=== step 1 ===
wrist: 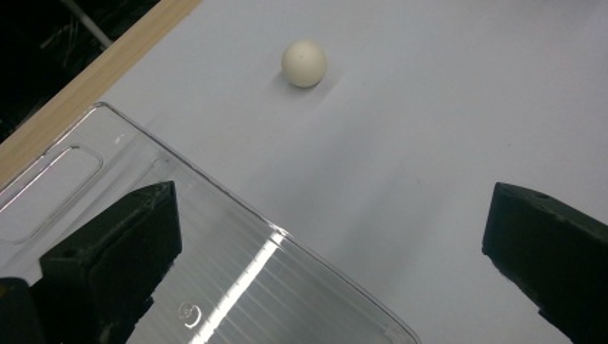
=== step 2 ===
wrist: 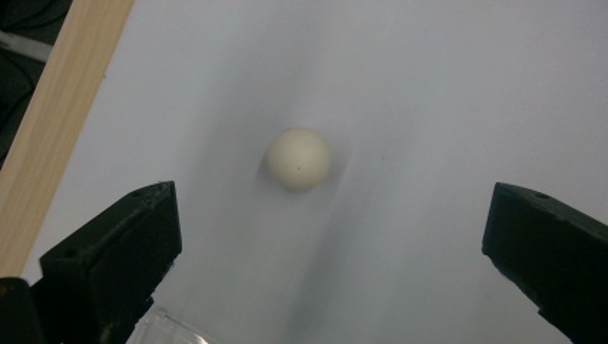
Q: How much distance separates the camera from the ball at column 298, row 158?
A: 186 millimeters
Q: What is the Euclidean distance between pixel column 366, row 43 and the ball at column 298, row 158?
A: 106 millimeters
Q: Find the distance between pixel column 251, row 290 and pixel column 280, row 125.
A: 120 millimeters
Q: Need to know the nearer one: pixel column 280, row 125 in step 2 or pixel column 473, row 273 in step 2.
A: pixel column 473, row 273 in step 2
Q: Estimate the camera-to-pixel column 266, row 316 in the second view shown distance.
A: 215 millimeters
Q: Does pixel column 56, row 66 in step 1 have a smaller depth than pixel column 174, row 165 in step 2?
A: no
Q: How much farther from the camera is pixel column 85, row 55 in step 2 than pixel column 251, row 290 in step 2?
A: 75 millimeters
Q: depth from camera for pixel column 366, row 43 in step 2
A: 226 millimeters
